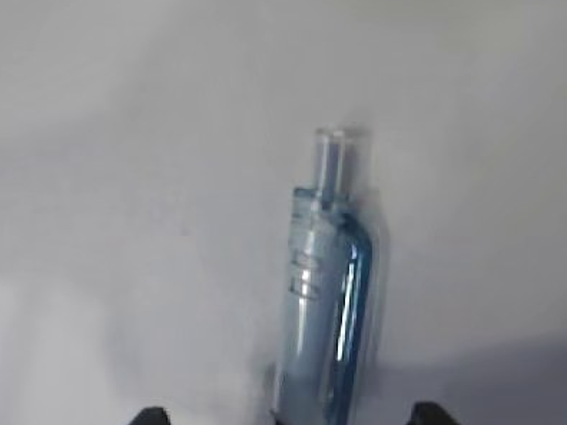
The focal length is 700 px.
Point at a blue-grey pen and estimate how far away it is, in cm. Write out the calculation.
Position in the image: (331, 253)
Edges: (275, 386), (354, 395)
Size in the image = √((354 − 275)² + (395 − 386)²) = 80 px
True size ≈ 1.5 cm
Depth = focal length × true size ÷ size in the image = 700 × 1.5 ÷ 80 = 13.1 cm
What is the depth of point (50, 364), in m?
0.146
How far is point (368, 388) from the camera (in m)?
0.137
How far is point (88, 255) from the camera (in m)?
0.142
